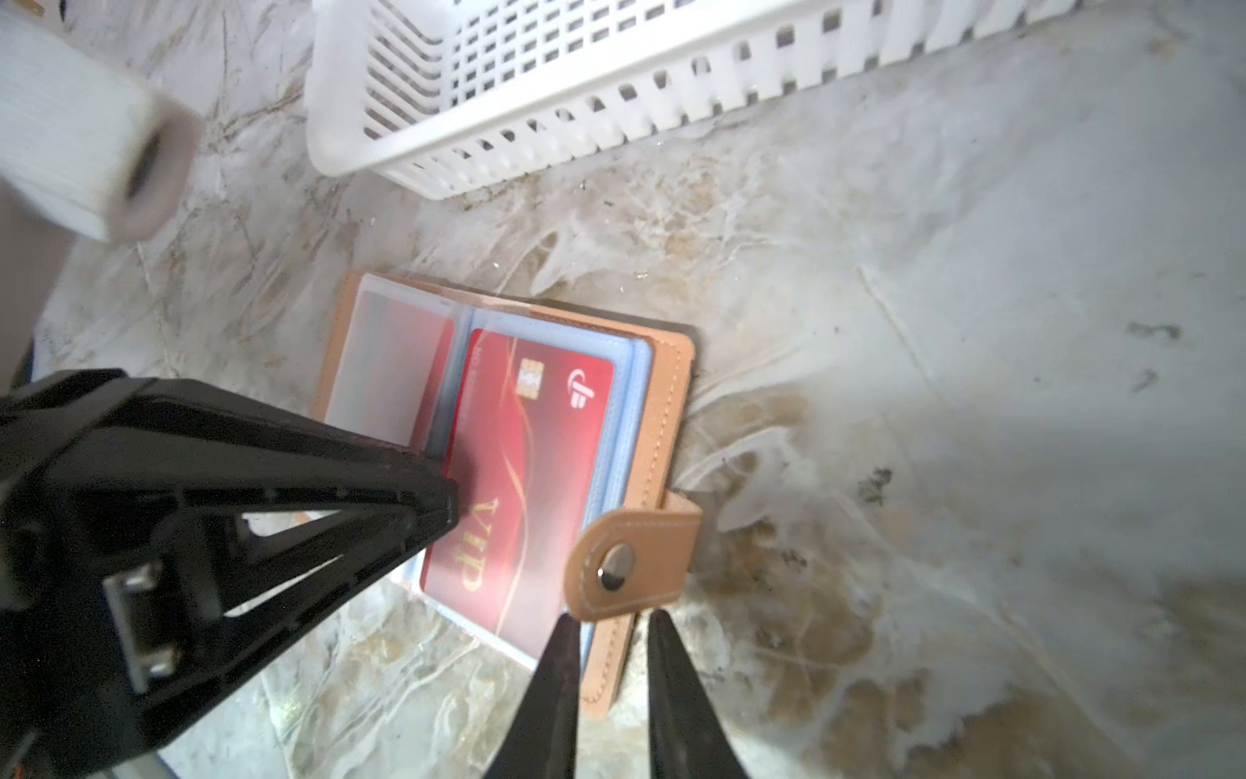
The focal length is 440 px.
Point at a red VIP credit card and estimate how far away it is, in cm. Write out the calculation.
Location: (534, 393)
Edges: (485, 629), (544, 345)
Span in pixels = √((544 − 485)² + (629 − 345)²) = 290 px
Real span ≈ 8.5 cm
Distance from the camera = focal length × real span / span in pixels = 440 × 8.5 / 290 = 12.9 cm
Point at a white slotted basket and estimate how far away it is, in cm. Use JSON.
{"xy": [577, 95], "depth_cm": 10.6}
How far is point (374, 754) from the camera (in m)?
0.162
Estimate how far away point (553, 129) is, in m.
0.129
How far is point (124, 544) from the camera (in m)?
0.087
